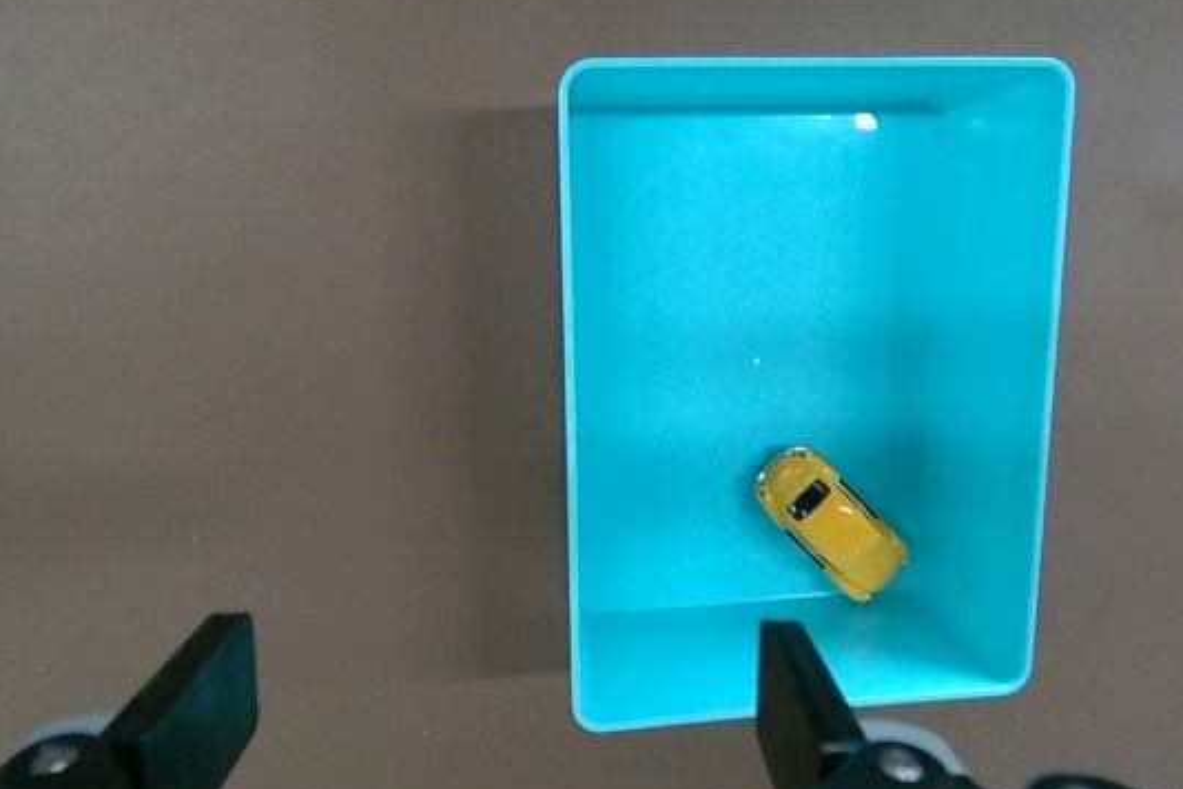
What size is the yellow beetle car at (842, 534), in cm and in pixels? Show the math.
Actual span ≈ 10.0 cm
Endpoints: (771, 460), (888, 581)
Span in pixels = √((888 − 771)² + (581 − 460)²) = 168 px
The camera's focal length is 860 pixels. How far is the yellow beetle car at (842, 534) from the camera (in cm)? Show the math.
Depth = focal length × actual span ÷ span in pixels = 860 × 10.0 ÷ 168 = 51.2 cm
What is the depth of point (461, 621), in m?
0.51
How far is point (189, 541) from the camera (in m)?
0.48
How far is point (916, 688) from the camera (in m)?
0.44
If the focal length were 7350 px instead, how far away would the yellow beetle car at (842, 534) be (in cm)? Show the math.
Depth = focal length × actual span ÷ span in pixels = 7350 × 10.0 ÷ 168 = 437.5 cm
